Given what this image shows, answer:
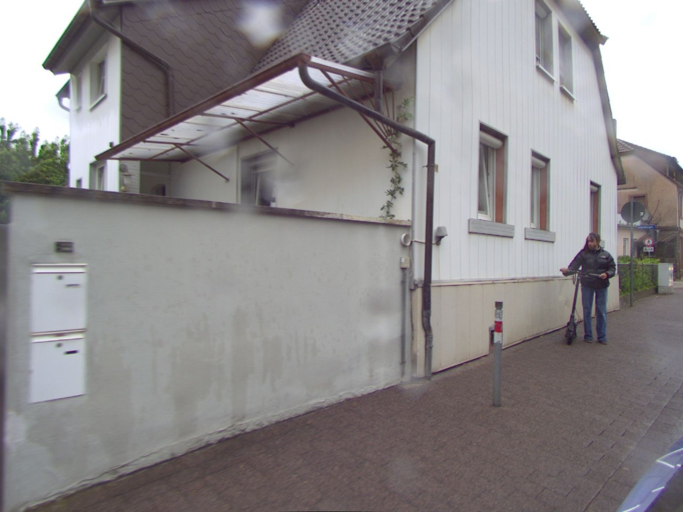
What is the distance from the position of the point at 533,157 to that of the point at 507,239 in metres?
1.70

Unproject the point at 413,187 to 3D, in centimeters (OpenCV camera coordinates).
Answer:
(78, -72, 466)

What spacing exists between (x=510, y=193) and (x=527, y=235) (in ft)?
2.99

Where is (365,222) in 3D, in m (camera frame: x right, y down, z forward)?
(0.24, -0.32, 4.23)

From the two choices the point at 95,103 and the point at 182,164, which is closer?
the point at 95,103

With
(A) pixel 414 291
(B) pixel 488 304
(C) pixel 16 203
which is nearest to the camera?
(A) pixel 414 291

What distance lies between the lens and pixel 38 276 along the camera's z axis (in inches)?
97.6

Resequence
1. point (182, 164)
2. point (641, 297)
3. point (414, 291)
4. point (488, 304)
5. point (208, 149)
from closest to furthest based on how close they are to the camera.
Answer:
point (414, 291) → point (488, 304) → point (208, 149) → point (182, 164) → point (641, 297)

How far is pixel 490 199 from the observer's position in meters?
6.49

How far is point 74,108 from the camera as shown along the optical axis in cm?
258

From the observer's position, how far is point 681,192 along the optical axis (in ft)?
103

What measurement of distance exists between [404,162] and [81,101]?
319cm

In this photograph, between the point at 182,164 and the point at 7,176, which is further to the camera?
the point at 7,176

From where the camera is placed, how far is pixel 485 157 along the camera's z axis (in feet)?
21.3

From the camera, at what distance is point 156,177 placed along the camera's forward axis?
954cm

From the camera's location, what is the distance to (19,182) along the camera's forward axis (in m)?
19.2

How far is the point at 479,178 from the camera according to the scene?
563 centimetres

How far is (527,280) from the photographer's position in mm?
6772

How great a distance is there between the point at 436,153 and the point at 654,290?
14496 mm

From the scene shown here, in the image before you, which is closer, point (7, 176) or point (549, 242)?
point (549, 242)

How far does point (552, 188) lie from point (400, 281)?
469 cm

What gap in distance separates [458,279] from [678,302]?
11.3m

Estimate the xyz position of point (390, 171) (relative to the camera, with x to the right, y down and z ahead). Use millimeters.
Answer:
(567, -938, 4895)
